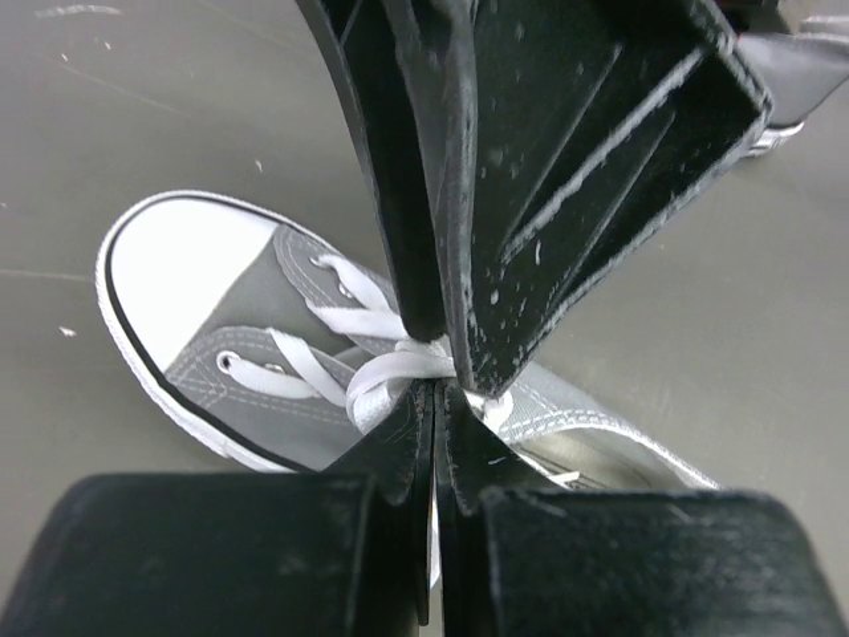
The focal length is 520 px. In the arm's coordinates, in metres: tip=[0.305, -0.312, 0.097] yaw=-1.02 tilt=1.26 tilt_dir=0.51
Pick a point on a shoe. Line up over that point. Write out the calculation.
Shoe: at (269, 344)
Going straight down, the gripper lands at: (434, 386)
Gap right in the picture ≈ -0.054 m
Gap up in the picture ≈ 0.020 m
Picture right, in the arm's axes = (cos(yaw), sin(yaw)) = (cos(-1.02), sin(-1.02)) = (0.523, -0.852)
Picture up, in the arm's axes = (-sin(yaw), cos(yaw)) = (0.852, 0.523)
Move = gap right × picture right + gap up × picture up = -0.054 × (0.523, -0.852) + 0.020 × (0.852, 0.523) = (-0.011, 0.056) m
Goal = tip + move = (0.305, -0.312) + (-0.011, 0.056) = (0.294, -0.256) m
Length of the move = √((-0.011)² + 0.056²) = 0.057 m
Lined up to begin with (within 0.02 m)? 0.057 ≥ 0.02, so no
